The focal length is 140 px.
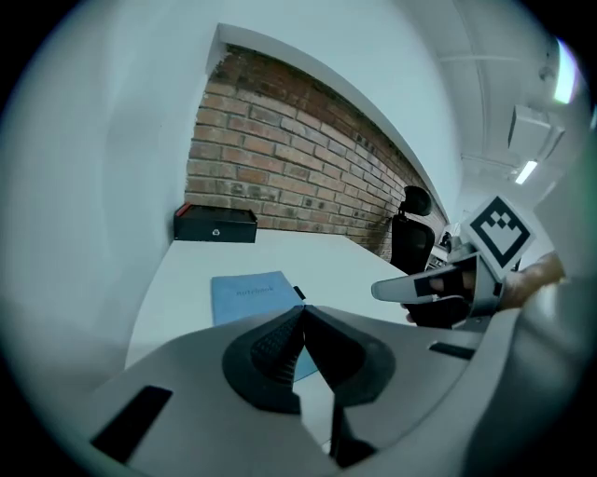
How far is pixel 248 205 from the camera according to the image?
52.9 centimetres

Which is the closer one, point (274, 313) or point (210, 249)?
point (274, 313)

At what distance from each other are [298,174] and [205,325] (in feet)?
1.93

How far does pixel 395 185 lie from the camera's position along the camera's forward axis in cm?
97.5

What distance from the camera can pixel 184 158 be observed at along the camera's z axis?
1.106 feet

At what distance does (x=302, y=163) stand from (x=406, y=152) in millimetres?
797

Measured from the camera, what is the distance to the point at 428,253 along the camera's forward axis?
675mm

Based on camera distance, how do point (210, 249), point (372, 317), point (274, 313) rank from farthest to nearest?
1. point (210, 249)
2. point (372, 317)
3. point (274, 313)

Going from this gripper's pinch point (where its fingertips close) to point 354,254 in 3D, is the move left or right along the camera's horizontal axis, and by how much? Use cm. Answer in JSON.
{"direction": "right", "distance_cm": 22.5}

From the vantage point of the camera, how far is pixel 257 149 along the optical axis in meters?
0.46

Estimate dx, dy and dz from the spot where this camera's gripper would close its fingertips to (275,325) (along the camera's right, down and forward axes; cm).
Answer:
(-2.3, -0.2, -3.7)

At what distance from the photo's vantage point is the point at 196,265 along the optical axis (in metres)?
0.27

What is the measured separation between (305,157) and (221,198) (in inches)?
15.08

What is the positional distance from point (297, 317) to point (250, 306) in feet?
0.49

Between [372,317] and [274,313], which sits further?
[372,317]

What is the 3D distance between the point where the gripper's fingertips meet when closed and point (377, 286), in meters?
0.10

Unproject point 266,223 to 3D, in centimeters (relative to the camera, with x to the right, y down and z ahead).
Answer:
(-14.9, -6.1, 59.5)

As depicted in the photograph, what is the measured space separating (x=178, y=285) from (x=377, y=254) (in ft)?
4.54

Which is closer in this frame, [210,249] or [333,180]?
[210,249]

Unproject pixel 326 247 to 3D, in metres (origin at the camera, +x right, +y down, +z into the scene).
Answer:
(0.110, 0.043, 0.589)

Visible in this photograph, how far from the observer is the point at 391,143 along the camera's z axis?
77.5 centimetres

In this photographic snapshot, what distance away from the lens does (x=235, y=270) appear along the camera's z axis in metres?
0.30

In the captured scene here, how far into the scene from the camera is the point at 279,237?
0.56 m

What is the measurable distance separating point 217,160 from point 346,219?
719mm

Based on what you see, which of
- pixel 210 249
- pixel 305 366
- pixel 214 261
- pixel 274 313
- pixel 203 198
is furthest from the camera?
pixel 203 198

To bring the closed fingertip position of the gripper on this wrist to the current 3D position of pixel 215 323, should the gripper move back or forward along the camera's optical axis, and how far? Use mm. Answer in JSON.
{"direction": "forward", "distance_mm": 55}

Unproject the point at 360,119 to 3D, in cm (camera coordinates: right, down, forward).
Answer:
(32.2, -63.8, 59.9)
